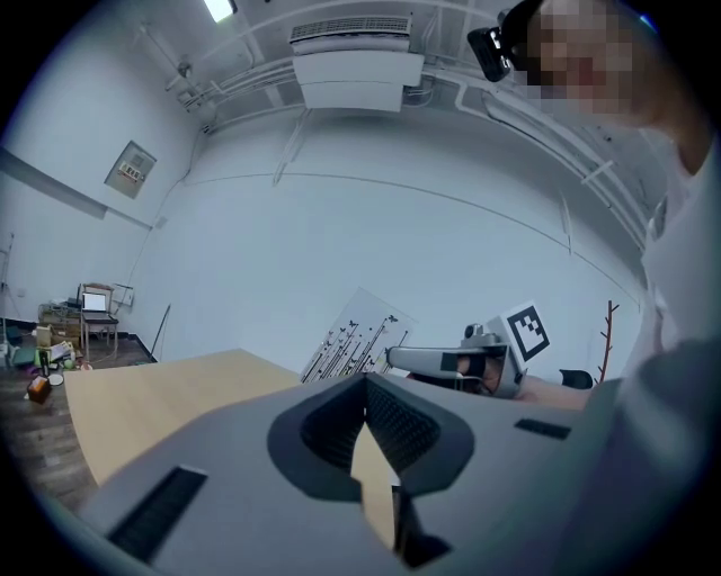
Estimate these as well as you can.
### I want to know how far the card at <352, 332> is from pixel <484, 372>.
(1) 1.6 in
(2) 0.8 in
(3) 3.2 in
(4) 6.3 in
(4) 6.3 in

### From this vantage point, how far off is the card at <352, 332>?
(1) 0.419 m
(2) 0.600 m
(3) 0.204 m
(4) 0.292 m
(3) 0.204 m

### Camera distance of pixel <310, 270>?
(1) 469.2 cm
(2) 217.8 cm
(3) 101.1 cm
(3) 101.1 cm

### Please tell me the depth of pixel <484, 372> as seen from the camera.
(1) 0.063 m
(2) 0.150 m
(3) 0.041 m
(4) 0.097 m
(2) 0.150 m

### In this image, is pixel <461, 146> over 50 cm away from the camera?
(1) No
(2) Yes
(2) Yes

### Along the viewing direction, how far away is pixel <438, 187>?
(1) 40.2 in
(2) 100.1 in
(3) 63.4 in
(1) 40.2 in

